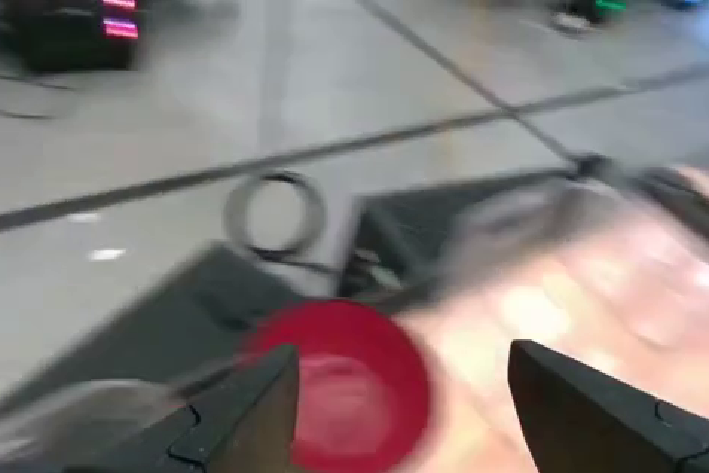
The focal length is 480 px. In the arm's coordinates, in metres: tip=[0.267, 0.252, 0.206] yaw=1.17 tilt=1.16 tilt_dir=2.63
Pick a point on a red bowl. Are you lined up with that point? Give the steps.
Red bowl: pixel (345, 388)
Going straight down, the gripper lands: below the image
Offset right in the image ≈ 0.025 m
Offset up in the image ≈ 0.092 m
Image right, in the arm's axes = (cos(yaw), sin(yaw)) = (cos(1.17), sin(1.17)) = (0.390, 0.921)
Image up, in the arm's axes = (-sin(yaw), cos(yaw)) = (-0.921, 0.390)
Move = offset right × image right + offset up × image up = 0.025 × (0.390, 0.921) + 0.092 × (-0.921, 0.390) = (-0.075, 0.059) m
Goal = tip + move = (0.267, 0.252) + (-0.075, 0.059) = (0.192, 0.311) m
Distance to move = √((-0.075)² + 0.059²) = 0.095 m
Lined up (within 0.02 m)? 0.095 ≥ 0.02, so no
